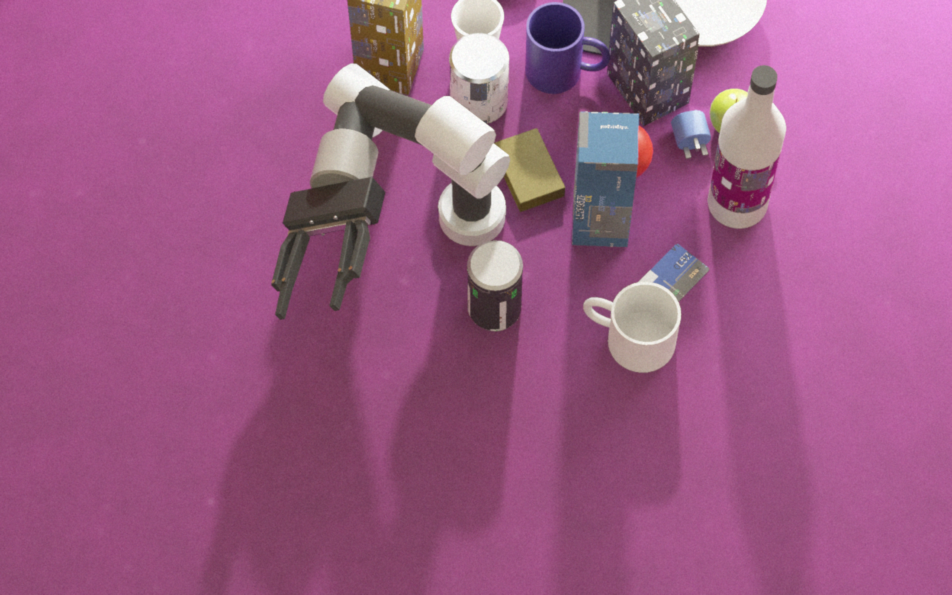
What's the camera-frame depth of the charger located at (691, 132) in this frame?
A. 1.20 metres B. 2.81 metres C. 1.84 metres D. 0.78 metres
B. 2.81 metres

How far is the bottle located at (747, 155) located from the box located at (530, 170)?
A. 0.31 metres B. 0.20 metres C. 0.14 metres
A. 0.31 metres

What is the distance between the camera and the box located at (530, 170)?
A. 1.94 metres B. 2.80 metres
B. 2.80 metres

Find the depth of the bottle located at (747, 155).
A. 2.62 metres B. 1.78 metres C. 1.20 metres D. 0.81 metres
A. 2.62 metres

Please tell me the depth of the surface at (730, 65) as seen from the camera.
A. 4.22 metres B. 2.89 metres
B. 2.89 metres

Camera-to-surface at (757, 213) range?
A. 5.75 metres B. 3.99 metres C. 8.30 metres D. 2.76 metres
D. 2.76 metres

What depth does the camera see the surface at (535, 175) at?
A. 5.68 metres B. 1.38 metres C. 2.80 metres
C. 2.80 metres

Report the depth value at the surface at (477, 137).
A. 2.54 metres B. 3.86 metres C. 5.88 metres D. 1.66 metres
A. 2.54 metres

